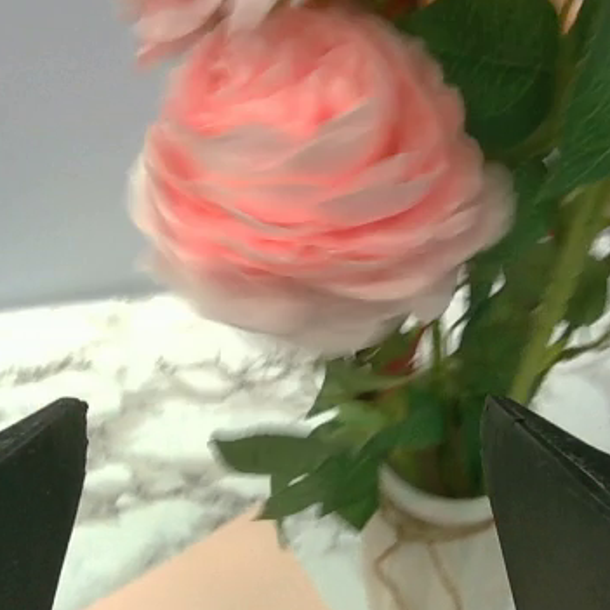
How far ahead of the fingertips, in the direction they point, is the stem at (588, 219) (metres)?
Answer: 0.04
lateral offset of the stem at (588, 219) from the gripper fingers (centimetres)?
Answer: 7 right
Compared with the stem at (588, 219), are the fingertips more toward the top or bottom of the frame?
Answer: bottom
